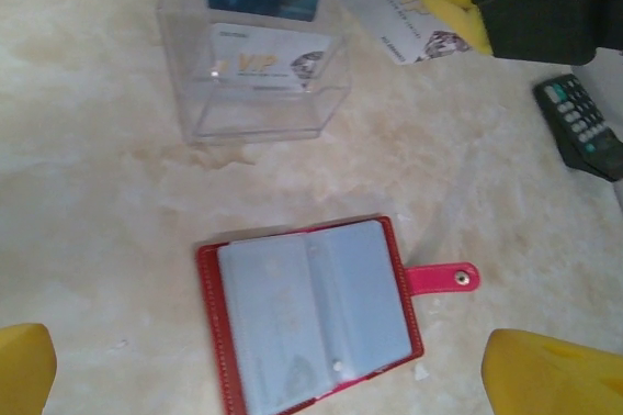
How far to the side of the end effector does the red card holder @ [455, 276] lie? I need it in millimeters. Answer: right 136 mm
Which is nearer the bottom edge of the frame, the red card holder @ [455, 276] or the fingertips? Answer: the fingertips
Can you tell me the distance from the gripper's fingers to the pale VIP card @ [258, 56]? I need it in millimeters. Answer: around 202 mm
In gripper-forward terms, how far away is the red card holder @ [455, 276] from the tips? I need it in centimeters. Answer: around 18.4 cm
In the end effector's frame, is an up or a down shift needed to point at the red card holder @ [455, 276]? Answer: down
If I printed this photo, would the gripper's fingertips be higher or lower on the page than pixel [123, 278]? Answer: lower
